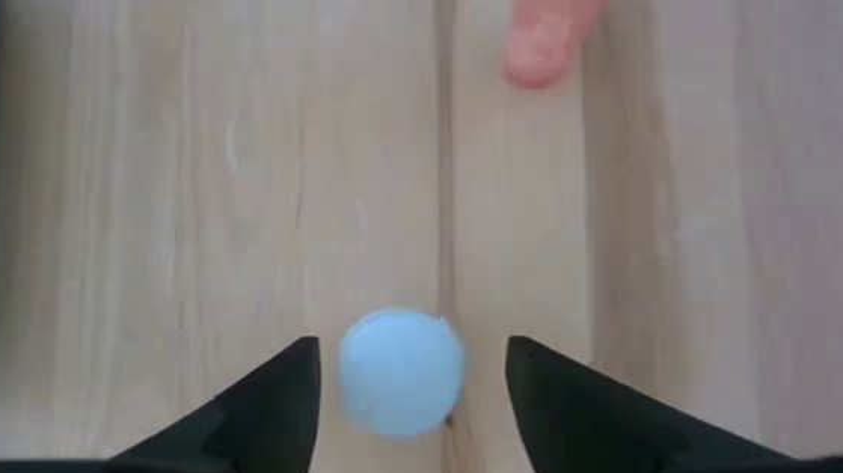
[INFO] width of the light blue lid in scene (cm): 2.5
[INFO] lens-to-light blue lid distance (cm): 9.9
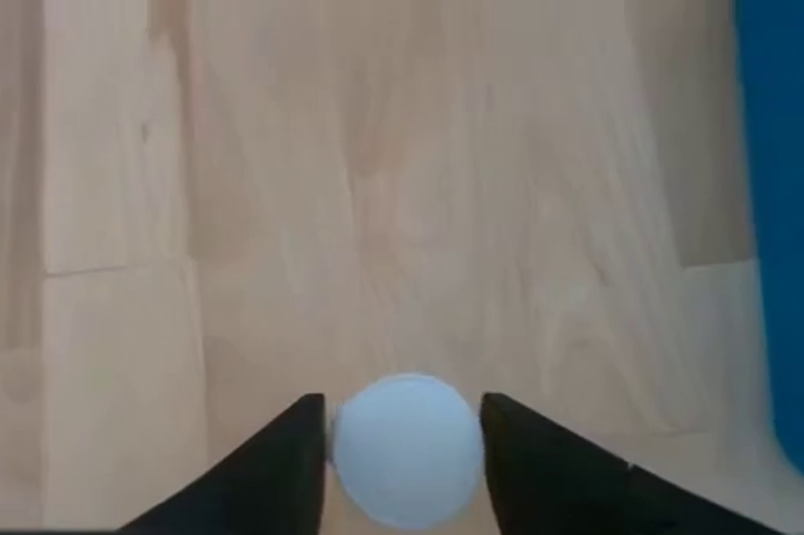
[INFO] width of the matt white cap in scene (cm): 2.5
[INFO] lens-to-matt white cap distance (cm): 9.3
